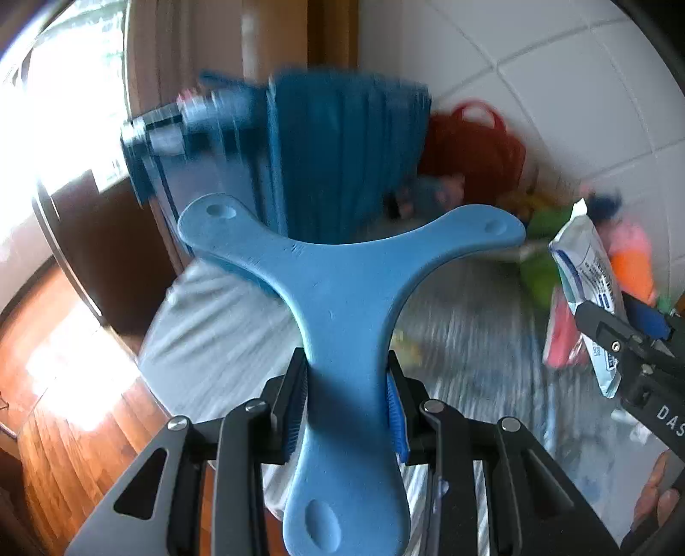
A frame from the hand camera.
Q1. I'd like the distance from the camera to the light blue three-armed foam boomerang at pixel (343, 282).
A1. Somewhere near 0.130 m.

Q2. How much distance separates the camera from pixel (159, 180)?
A2. About 0.332 m from the camera.

Q3. How far off is pixel (388, 425) from the light blue three-armed foam boomerang at pixel (343, 282)?
A3. About 0.070 m.

Q4. is pixel (135, 150) further away than 0.1 m from cam
Answer yes or no.
A4. yes

Q5. Depth to pixel (415, 142), please.
A5. Somewhere near 0.487 m.

